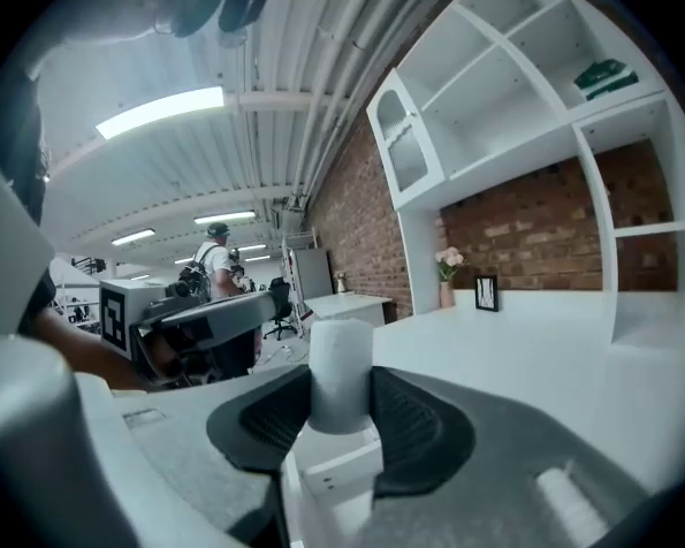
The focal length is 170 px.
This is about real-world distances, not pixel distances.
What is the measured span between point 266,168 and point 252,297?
3.207 meters

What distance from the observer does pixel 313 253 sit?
9.513ft

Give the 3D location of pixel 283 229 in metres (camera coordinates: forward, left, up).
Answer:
(4.565, 1.601, 1.216)

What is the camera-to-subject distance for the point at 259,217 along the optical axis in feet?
13.431

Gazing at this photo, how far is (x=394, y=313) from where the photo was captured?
4.910 ft

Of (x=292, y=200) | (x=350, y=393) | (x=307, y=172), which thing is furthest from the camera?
(x=292, y=200)

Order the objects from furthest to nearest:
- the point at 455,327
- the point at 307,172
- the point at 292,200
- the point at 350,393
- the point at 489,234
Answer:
the point at 292,200 > the point at 307,172 > the point at 489,234 > the point at 455,327 > the point at 350,393

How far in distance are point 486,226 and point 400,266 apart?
0.724 meters

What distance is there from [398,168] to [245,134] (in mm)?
2142

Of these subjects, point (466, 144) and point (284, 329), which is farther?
point (284, 329)

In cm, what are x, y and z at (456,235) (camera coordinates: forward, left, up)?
(82.6, -60.7, 20.9)

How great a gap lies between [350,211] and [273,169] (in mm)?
1754

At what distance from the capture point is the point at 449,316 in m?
0.690

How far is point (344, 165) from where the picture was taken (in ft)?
6.220

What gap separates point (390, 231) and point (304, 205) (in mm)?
2610

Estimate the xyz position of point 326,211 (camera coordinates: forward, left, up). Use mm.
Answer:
(2798, 267, 1042)

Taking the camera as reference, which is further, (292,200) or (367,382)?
(292,200)

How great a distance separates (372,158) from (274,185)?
7.811ft

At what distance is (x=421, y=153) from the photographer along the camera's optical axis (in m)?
0.574

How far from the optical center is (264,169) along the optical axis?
2.533 m

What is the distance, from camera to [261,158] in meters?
2.249

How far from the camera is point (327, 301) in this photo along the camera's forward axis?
205.8 centimetres
